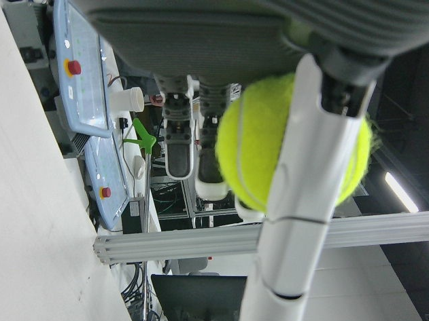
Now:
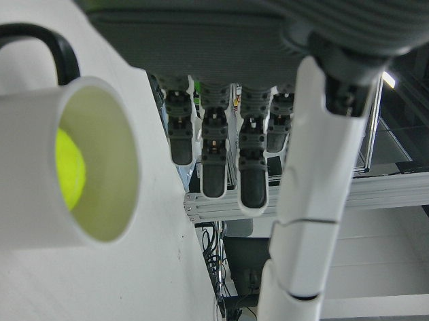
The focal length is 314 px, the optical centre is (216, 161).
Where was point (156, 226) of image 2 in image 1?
[47, 270]
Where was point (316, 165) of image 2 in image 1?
moved
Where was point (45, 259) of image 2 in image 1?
out of view
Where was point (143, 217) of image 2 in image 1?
[29, 263]
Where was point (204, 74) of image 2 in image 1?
on the gripper
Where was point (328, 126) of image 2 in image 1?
moved
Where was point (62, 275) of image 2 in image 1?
out of view
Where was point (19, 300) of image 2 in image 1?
out of view
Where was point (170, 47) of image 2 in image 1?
on the gripper
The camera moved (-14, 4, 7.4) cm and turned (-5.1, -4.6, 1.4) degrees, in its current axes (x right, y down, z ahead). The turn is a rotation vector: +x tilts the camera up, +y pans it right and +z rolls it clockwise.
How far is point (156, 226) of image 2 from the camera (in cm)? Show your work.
Match in image 1: (47, 270)
Lens distortion: small
Corrected for the turn = (47, 270) rotated by (5.1, 4.6, -1.4) degrees = (84, 240)
Shift in x = 84 - 156 = -72 px
Pixels from centre = 84 - 216 = -132 px
Depth = (focal length · move right - pixels from centre · move ahead) / shift = (314 · (-14) - (-132) · 7.4) / (-72) = (-4396 - (-976.8)) / (-72) = -3419.2 / (-72) = 47.5 cm
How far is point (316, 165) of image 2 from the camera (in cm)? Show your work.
Match in image 1: it moved, so can't triangulate
Depth by eye ≈ 8.0 cm
